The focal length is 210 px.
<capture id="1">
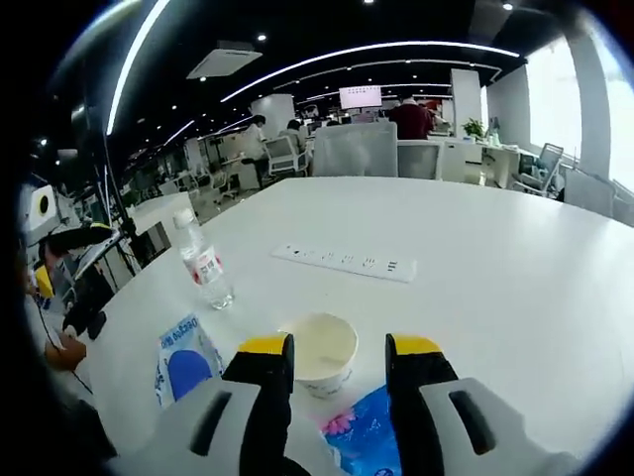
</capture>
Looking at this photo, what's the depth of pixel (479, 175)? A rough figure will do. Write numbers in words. Three hundred twenty-five centimetres
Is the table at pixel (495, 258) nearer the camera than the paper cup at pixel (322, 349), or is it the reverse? The paper cup
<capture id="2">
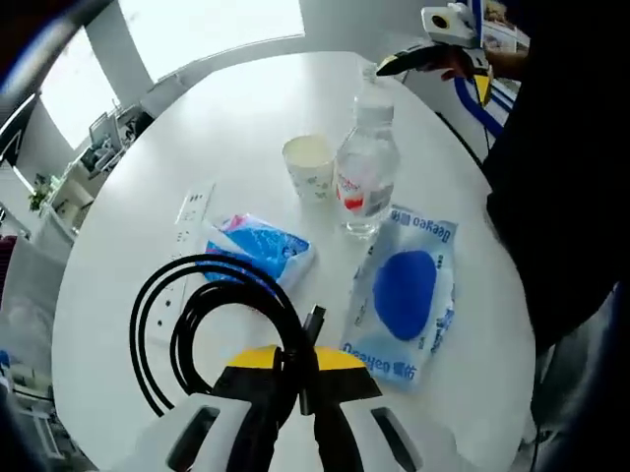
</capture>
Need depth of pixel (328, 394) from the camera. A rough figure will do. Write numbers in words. Six centimetres
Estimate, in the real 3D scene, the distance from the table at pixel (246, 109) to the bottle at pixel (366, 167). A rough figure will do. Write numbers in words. Fifty-seven centimetres
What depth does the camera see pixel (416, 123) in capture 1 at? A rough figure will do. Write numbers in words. Two hundred twenty-six centimetres
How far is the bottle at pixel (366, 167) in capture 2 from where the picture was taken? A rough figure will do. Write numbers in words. Sixteen centimetres
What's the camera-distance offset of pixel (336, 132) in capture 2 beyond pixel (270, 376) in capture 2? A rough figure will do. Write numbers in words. Thirty-two centimetres
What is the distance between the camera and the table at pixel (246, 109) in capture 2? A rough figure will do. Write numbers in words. Fifty-three centimetres
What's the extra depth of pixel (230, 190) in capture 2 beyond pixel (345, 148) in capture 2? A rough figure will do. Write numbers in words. Nineteen centimetres
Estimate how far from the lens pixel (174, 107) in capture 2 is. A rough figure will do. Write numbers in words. Eighty-one centimetres
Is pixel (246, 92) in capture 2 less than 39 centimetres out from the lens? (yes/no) No
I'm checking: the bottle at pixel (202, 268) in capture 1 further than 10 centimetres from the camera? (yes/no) Yes
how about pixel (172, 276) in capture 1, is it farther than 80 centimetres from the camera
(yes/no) No
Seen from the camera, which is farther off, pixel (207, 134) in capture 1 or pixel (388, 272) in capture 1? Pixel (207, 134) in capture 1
